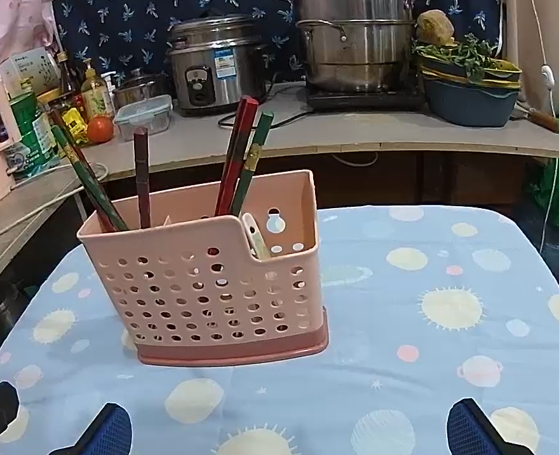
In terms of distance to the camera, which is greater: the point at (60, 246) or the point at (417, 342)?
Answer:
the point at (60, 246)
is the point at (228, 39) more distant from the lens than the point at (286, 287)
Answer:
yes
What distance separates the point at (517, 19) from the camera?
Answer:
897 millimetres
Check whether the point at (61, 1) lies at a greater depth than the point at (204, 389).
Answer:
yes
